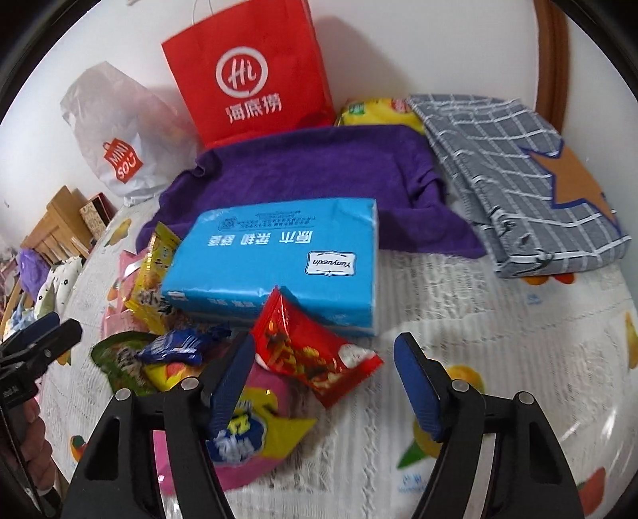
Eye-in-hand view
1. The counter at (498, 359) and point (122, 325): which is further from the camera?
point (122, 325)
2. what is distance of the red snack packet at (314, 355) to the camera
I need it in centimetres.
about 12.3 centimetres
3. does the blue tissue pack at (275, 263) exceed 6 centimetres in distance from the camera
yep
